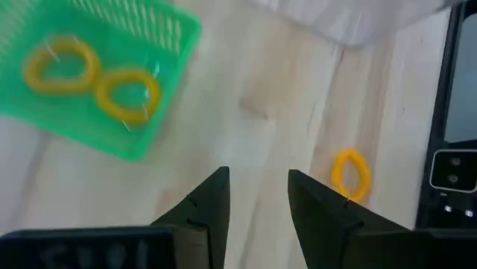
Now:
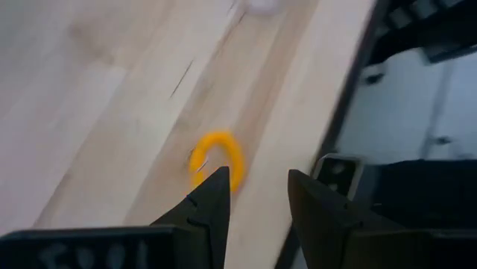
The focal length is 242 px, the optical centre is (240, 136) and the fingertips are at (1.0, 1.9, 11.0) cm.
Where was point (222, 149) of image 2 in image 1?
[352, 163]
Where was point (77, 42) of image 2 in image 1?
[246, 108]
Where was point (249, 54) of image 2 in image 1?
[354, 82]
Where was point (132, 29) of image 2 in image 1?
[274, 89]
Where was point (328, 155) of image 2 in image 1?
[440, 151]
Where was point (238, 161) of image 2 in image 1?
[366, 171]
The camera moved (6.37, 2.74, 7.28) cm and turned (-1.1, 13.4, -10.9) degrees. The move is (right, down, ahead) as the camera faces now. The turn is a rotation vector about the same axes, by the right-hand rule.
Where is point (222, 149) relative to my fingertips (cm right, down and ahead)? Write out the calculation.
Same point in image 1: (352, 163)
Lens distortion: small
Without the rotation = (352, 163) rotated by (1.1, -13.4, 10.9) degrees = (283, 171)
Shift in x = 283 - 222 = 61 px
Pixels from centre = 283 - 240 = 43 px
Depth = (focal length · move right - pixels from centre · move ahead) / shift = (242 · 6.37 - 43 · 7.28) / 61 = (1541.54 - 313.04) / 61 = 1228.5 / 61 = 20.1 cm
Right of the camera = (x - centre x) · depth / focal length = (222 - 240) · 20.1 / 242 = -1.5 cm
Down from the camera = (y - centre y) · depth / focal length = (149 - 136) · 20.1 / 242 = 1.1 cm
From the fingertips = (right, down, depth) - fingertips = (-1.5, 1.1, 20.1) - (1.0, 1.9, 11.0) = (-2.5, -0.8, 9.1) cm
If I closed now, would that point be between the fingertips? no
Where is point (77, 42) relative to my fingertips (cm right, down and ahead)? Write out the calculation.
Same point in image 1: (246, 108)
Lens distortion: small
Without the rotation = (246, 108) rotated by (1.1, -13.4, 10.9) degrees = (195, 99)
Shift in x = 195 - 77 = 118 px
Pixels from centre = 195 - 240 = -45 px
Depth = (focal length · move right - pixels from centre · move ahead) / shift = (242 · 6.37 - (-45) · 7.28) / 118 = (1541.54 - (-327.6)) / 118 = 1869.14 / 118 = 15.8 cm
Right of the camera ≈ -10.8 cm
Down from the camera ≈ -6.2 cm
From the fingertips = (right, down, depth) - fingertips = (-10.8, -6.2, 15.8) - (1.0, 1.9, 11.0) = (-11.8, -8.1, 4.8) cm
If I closed now, would that point be between the fingertips? no
